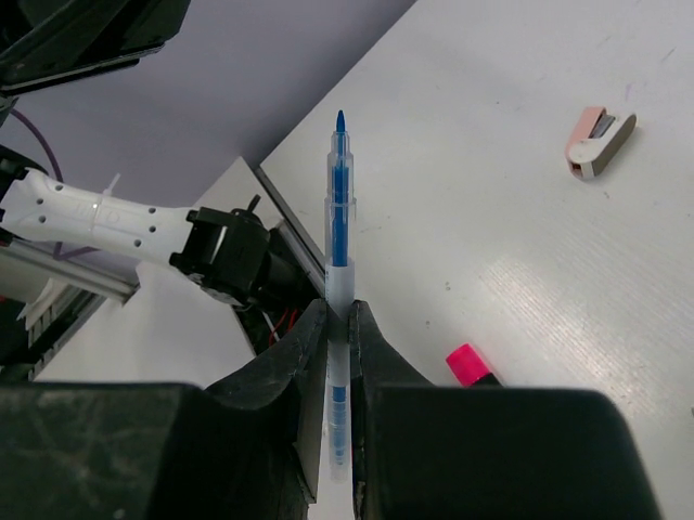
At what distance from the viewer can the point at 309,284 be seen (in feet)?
1.65

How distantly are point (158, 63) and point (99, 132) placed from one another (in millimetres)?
128

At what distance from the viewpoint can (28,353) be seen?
0.83 meters

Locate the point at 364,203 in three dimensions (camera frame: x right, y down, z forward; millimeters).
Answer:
(10, -66, 520)

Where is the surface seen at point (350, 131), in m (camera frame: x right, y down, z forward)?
(-0.008, -0.174, 0.591)

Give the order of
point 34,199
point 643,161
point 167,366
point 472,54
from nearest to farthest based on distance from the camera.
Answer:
point 643,161 < point 34,199 < point 472,54 < point 167,366

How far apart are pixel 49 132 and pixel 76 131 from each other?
0.101 feet

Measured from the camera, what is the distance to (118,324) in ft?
2.31

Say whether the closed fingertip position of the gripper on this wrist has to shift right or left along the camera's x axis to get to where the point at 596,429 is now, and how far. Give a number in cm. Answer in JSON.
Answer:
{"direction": "right", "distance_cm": 2.4}

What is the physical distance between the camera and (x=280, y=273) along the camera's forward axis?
46.9 cm

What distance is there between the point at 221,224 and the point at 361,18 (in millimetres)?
455

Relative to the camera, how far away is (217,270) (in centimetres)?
39.5

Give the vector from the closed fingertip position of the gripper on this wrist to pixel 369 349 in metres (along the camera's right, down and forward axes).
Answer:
(0.009, 0.002, -0.051)

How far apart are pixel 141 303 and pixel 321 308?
65.8 cm

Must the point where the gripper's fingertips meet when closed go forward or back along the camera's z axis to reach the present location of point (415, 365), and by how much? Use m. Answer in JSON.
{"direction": "forward", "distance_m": 0.249}

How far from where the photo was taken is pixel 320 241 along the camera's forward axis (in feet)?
1.75

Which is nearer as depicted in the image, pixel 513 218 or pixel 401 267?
pixel 513 218

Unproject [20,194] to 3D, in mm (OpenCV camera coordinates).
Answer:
(-331, -62, 414)

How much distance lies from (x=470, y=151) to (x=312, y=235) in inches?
8.51

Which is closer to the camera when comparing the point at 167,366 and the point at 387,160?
the point at 387,160

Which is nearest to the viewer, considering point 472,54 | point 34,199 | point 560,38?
point 34,199

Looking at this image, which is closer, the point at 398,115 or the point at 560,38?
the point at 560,38

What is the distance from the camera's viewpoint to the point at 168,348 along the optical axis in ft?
1.99

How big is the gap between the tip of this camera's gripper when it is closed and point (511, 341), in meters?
0.26

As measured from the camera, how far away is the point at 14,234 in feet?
1.46

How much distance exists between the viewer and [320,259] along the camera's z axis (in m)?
0.52

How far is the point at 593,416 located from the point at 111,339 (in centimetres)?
80.0
